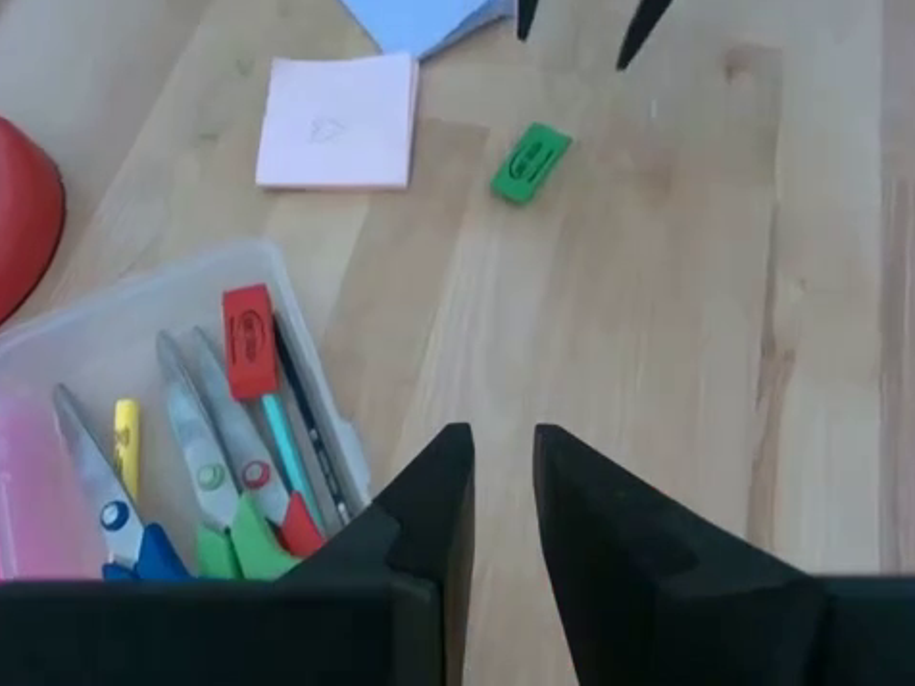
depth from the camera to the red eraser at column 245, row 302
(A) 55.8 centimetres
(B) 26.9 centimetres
(B) 26.9 centimetres
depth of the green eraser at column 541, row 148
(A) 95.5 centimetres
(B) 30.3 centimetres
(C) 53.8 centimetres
(B) 30.3 centimetres
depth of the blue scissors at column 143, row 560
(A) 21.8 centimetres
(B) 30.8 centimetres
(A) 21.8 centimetres
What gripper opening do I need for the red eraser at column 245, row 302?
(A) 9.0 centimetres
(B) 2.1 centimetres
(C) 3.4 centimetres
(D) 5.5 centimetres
(B) 2.1 centimetres
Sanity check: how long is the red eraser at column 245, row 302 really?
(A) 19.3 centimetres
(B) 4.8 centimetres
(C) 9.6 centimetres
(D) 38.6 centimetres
(B) 4.8 centimetres
